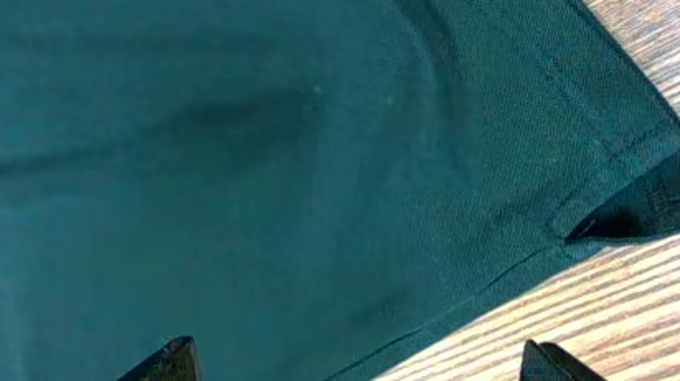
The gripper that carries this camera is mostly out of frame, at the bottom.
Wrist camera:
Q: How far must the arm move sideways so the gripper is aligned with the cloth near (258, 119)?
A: left by 4 centimetres
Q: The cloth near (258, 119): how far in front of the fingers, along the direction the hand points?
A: 12 centimetres
